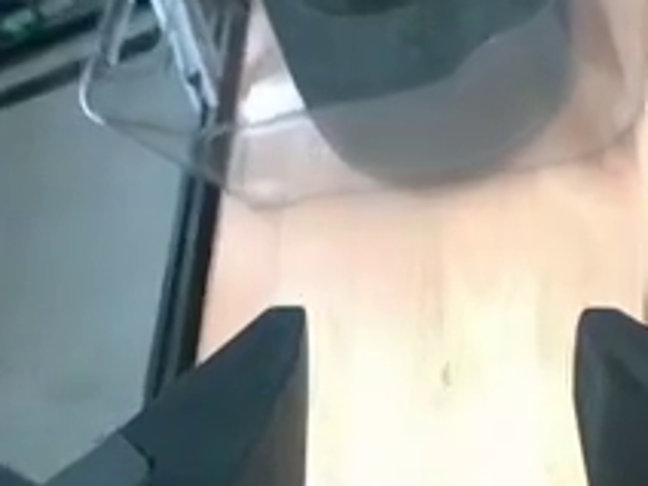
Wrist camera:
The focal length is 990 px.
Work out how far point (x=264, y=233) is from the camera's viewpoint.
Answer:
53.1 cm
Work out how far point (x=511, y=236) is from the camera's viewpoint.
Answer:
44.2 cm
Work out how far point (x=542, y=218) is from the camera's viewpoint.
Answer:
43.7 cm
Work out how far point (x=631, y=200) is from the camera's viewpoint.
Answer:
41.7 cm
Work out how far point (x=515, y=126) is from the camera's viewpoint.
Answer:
41.9 cm
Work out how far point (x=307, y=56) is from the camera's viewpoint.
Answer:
48.0 cm
